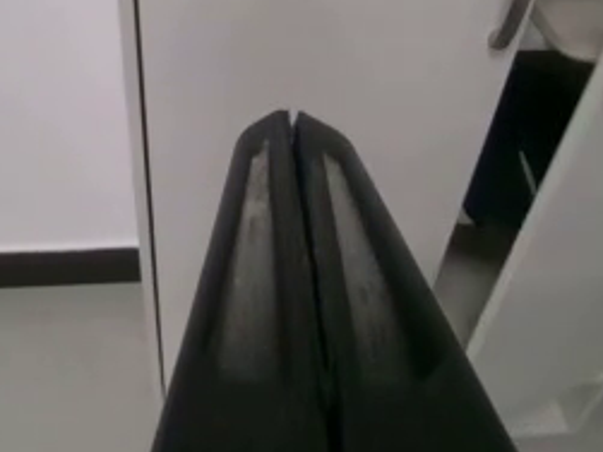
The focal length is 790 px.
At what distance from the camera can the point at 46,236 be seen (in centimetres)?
101.6

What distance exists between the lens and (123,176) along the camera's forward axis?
0.953 metres

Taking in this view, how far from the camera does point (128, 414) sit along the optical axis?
991mm

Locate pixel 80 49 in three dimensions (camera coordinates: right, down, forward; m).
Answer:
(-0.233, -0.186, 0.799)

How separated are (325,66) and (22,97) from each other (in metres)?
0.462

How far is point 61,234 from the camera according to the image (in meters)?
1.020

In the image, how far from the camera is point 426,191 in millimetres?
623

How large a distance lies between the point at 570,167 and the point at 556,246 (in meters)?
0.101

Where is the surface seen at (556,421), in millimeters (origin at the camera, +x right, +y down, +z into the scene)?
(313, 242, 1034)

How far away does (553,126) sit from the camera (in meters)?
0.842

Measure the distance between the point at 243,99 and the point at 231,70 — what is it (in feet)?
0.086

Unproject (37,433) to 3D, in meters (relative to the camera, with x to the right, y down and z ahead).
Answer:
(-0.326, 0.254, 0.961)

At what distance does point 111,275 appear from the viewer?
1081 mm

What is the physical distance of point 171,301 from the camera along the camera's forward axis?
68.6 centimetres

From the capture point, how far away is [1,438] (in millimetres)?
951
